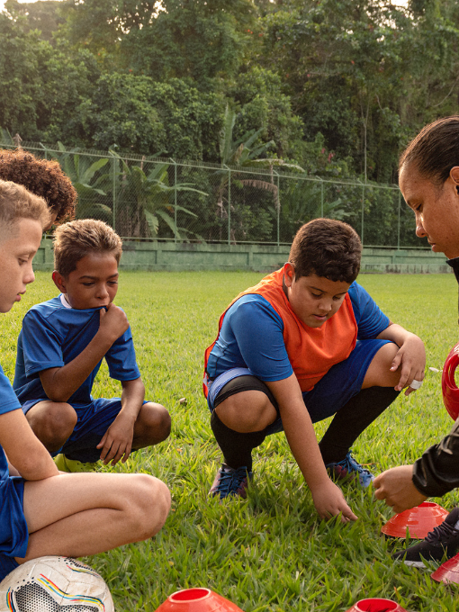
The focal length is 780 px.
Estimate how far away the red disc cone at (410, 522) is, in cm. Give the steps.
Edges: (386, 535), (446, 509)
Physical span ≈ 25.2 cm
Apparent span = √((446 − 386)² + (535 − 509)²) = 65 px
Depth = focal length × physical span ÷ apparent span = 780 × 25.2 ÷ 65 = 302.4 cm
